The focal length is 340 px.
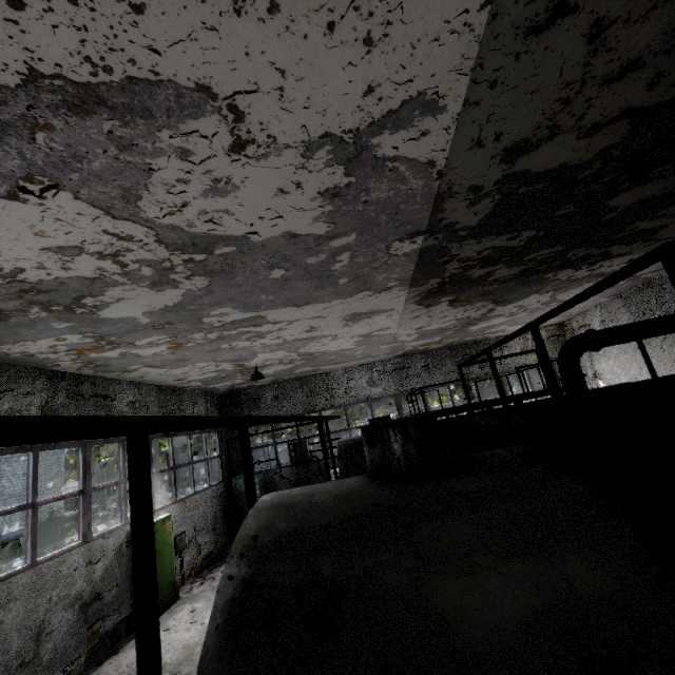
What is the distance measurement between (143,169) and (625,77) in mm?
4726

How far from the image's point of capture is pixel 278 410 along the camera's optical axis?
1769 cm

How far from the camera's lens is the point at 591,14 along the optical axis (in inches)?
103

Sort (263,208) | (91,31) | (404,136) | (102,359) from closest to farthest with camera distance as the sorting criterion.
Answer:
(91,31) < (404,136) < (263,208) < (102,359)

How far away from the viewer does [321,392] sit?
58.0ft

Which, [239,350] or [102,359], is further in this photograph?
[239,350]

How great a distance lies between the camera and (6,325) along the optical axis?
5.70 m

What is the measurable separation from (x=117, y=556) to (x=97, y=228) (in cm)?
952

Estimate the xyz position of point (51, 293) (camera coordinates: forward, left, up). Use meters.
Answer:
(5.01, 4.25, 0.65)

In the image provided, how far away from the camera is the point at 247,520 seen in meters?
2.64

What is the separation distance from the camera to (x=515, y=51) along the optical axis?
2.79m

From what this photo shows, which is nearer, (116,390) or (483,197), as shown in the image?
(483,197)

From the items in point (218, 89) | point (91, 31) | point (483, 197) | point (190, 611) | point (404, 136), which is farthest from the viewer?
point (190, 611)

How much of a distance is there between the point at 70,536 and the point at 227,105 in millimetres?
34898

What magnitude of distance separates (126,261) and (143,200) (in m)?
1.35

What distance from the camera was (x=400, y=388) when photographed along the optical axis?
682 inches

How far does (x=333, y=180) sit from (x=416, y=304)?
580cm

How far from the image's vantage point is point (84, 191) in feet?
10.9

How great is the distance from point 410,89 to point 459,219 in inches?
105

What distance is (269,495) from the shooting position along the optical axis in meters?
3.12

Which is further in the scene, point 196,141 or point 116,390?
point 116,390

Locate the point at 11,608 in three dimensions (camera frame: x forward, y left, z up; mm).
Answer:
(6492, 6279, -5204)

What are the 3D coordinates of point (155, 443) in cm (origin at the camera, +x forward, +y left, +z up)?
(2033, 1096, -638)
